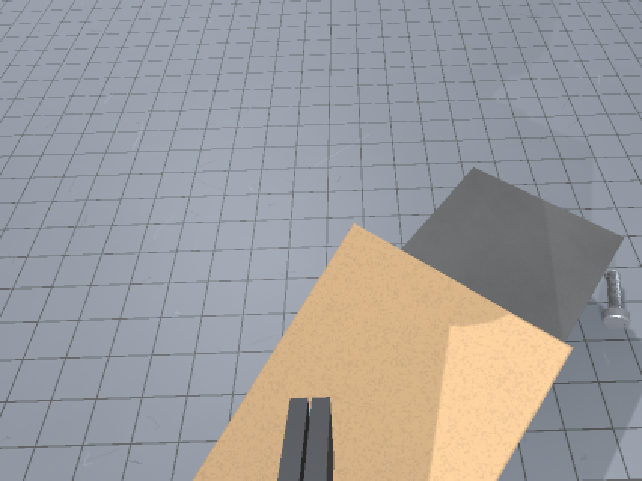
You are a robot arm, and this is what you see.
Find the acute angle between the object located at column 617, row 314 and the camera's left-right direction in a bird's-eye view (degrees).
73
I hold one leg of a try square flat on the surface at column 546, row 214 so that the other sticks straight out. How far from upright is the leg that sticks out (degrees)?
0
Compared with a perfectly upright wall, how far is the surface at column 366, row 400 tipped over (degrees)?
63
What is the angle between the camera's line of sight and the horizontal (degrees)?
51
